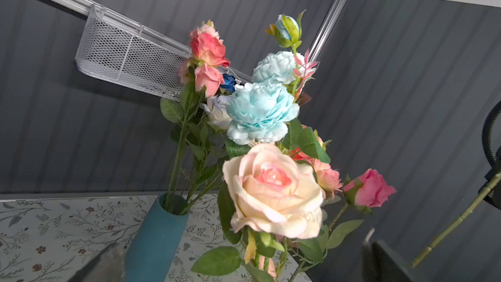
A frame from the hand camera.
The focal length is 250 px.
- To place the blue cylinder vase at (153, 248) at the pink rosebud at (208, 77), would a person move it down or up in the picture?
(1) down
(2) up
- 2
- Would the fingertips undershoot the level of the pink rosebud at (208, 77) were the gripper moved 50 cm forward along its axis?
(1) Yes
(2) No
- 2
- Is the pink rosebud at (208, 77) located left or right of the gripper in the camera view?
(1) right
(2) left
- 2
- Would the gripper's fingertips be past the blue cylinder vase at (153, 248) after a 40 cm push forward?
(1) Yes
(2) No
- 1
- Relative to the blue cylinder vase at (153, 248), is the gripper on the right or the left in this photo?
(1) left
(2) right
- 2
